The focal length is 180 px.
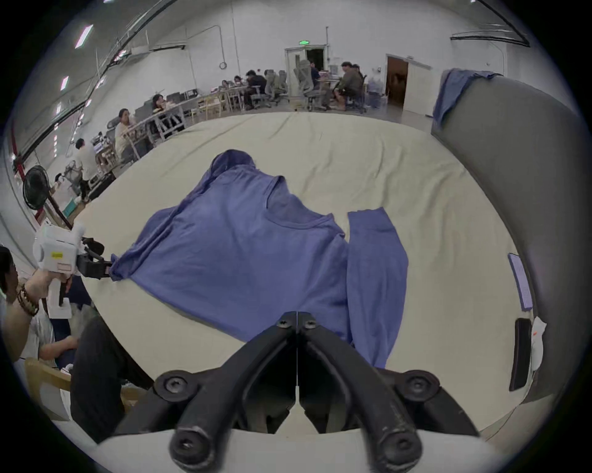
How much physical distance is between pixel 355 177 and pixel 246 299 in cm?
38.1

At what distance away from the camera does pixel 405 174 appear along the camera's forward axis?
0.437 meters

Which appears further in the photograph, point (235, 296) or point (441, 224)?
point (441, 224)

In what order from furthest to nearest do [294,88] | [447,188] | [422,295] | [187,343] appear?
[294,88] → [447,188] → [422,295] → [187,343]

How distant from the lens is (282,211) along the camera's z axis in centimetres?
33.4

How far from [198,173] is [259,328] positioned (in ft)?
1.710

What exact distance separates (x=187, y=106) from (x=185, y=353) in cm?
242.1

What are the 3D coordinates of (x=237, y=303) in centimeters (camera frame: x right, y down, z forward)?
(-8.5, 9.7, 23.4)

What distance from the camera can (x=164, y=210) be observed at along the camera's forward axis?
375mm

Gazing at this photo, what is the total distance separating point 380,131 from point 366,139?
223mm

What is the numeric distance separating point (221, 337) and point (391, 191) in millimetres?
457

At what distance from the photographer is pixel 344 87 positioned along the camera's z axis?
275.8cm

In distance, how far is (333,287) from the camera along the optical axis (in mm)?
238

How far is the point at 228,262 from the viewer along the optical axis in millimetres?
276

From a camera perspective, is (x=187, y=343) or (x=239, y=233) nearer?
(x=187, y=343)

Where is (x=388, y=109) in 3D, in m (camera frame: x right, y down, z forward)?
(2.937, -4.019, 4.056)

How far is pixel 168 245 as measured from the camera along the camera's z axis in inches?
11.78

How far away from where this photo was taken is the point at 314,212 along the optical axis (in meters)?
0.339

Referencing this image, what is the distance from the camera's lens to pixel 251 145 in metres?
0.613

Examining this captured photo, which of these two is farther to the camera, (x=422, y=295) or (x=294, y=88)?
(x=294, y=88)

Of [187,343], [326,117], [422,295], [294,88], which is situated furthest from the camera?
[294,88]

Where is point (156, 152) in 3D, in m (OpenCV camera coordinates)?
(-0.905, -0.548, 0.816)

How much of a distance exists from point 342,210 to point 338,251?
0.349 ft
